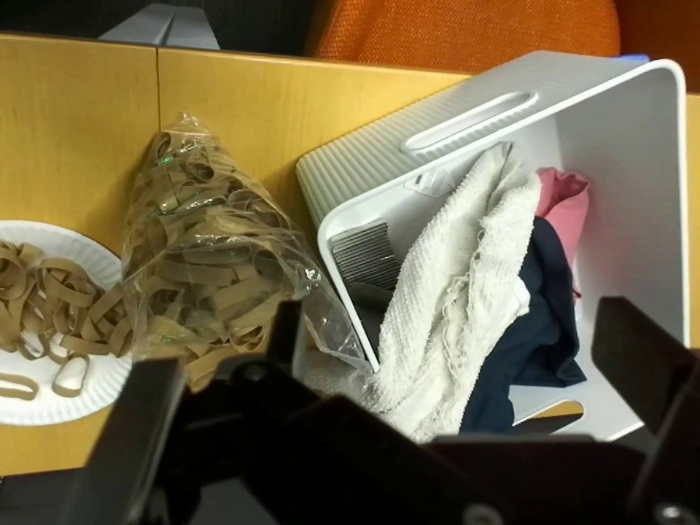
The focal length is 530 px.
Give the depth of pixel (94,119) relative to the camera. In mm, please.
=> 447
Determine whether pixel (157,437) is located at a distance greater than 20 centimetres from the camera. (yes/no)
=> no
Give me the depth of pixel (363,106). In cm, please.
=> 49.5
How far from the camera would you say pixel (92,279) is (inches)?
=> 19.9
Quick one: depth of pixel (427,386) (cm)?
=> 45.6
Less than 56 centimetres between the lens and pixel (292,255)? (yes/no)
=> yes
